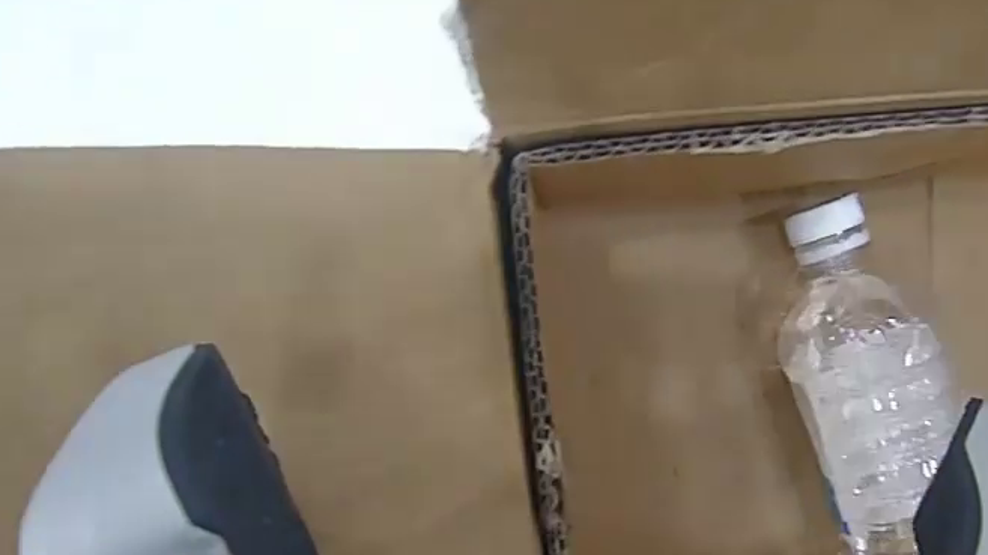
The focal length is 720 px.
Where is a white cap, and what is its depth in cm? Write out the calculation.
Position in the image: (835, 224)
Edge pixels: (790, 242), (864, 217)
Size in the image = √((864 - 790)² + (242 - 217)²) = 78 px
Real size ≈ 3.0 cm
Distance from the camera = focal length · real size / size in the image = 720 · 3.0 / 78 = 27.7 cm
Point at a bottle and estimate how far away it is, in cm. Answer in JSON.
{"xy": [868, 367], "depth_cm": 29.7}
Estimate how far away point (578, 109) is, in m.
0.14
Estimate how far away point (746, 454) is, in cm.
33.0
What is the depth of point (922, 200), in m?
0.32
